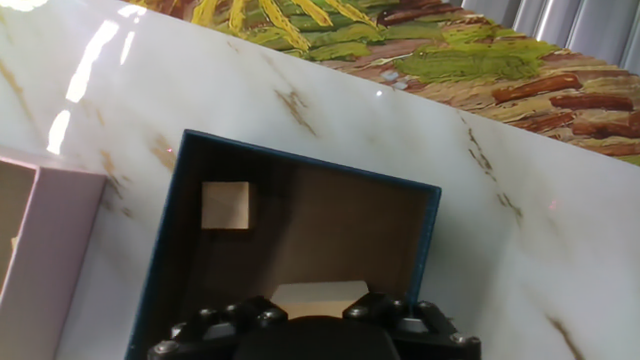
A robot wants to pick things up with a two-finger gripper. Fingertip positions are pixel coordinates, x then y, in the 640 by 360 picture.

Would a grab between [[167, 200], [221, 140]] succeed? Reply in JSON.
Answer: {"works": false, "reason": "finger_hits_object"}

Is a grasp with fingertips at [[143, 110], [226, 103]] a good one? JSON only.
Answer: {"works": false, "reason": "misses"}

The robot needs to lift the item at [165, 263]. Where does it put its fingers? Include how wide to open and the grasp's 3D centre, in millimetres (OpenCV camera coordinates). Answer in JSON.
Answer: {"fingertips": [[160, 196], [268, 193]], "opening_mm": 66, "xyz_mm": [-67, 12, 277]}

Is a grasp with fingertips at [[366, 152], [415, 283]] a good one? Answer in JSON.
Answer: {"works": true}

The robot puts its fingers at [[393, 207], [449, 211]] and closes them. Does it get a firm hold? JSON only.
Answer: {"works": true}

